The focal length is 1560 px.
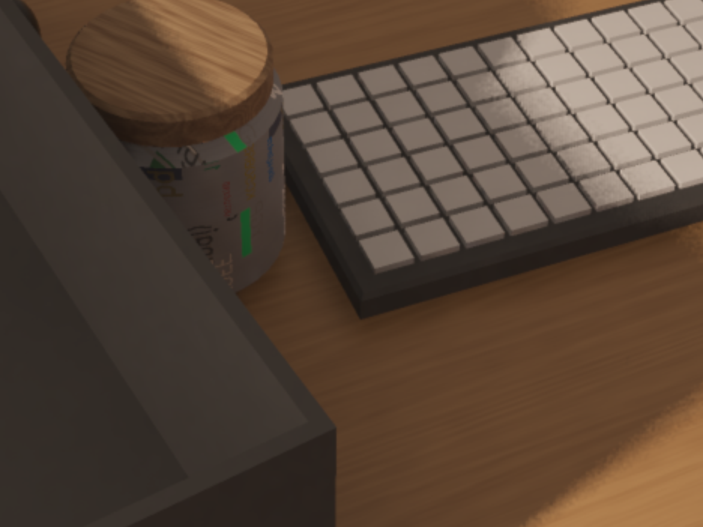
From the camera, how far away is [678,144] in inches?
25.10

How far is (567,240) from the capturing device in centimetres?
60.3

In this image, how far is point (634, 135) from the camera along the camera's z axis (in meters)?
0.64

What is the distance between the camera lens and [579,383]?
0.57 meters

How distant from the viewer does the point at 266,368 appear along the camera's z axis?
41.6 cm

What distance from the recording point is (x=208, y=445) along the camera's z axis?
49.7 centimetres

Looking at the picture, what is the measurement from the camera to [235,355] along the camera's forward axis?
0.44 m

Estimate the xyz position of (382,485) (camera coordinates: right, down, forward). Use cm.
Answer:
(1.1, 7.6, 53.6)

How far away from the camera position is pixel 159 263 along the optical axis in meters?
0.47

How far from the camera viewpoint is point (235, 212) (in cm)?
56.2
